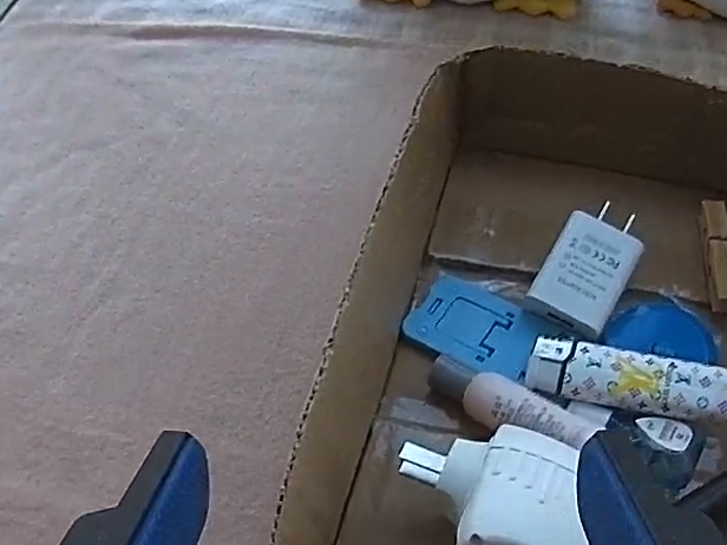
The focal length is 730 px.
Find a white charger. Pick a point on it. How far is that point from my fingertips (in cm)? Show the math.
Where the fingertips would meet: pixel (394, 448), depth ~ 13.1 cm
White charger: pixel (587, 271), depth ~ 29.4 cm
Ahead = object depth - fingertip depth = 29.4 - 13.1 = 16.3 cm
Right of the fingertips ~ 7.9 cm
Down from the fingertips ~ -2.9 cm
Total distance = sqrt(ahead**2 + right**2 + down**2) = sqrt(16.3**2 + 7.9**2 + (-2.9)**2) = 18.3 cm
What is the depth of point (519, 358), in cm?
29.2
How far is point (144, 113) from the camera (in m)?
0.42
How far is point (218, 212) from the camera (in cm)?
36.2
